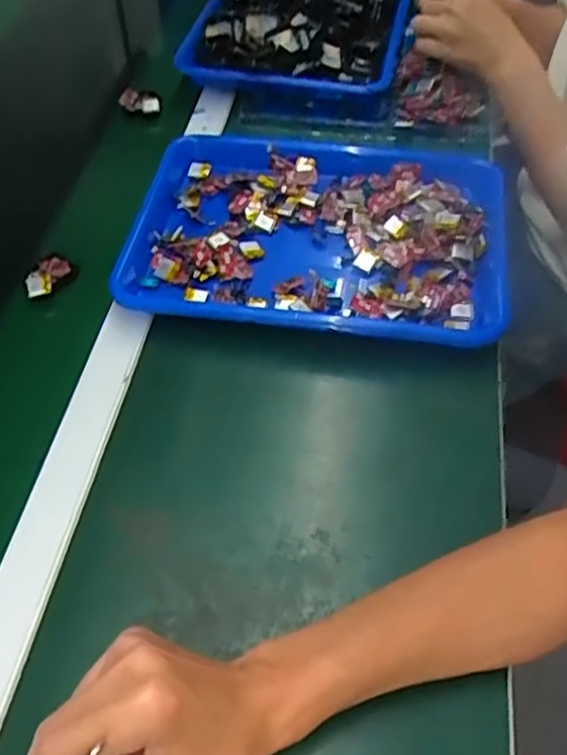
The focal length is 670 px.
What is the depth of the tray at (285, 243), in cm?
62.6
